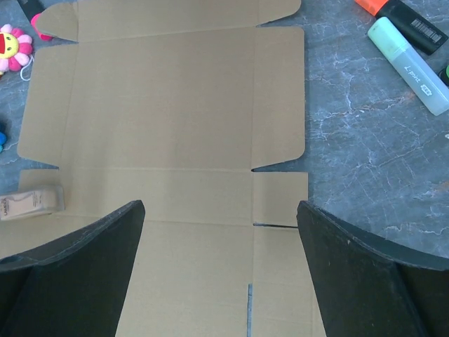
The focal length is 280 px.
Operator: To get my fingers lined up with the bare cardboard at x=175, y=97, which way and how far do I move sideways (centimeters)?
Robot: 5.6 cm left, approximately.
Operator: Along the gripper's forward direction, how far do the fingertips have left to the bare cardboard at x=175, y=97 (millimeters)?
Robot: 208 mm along the approach axis.
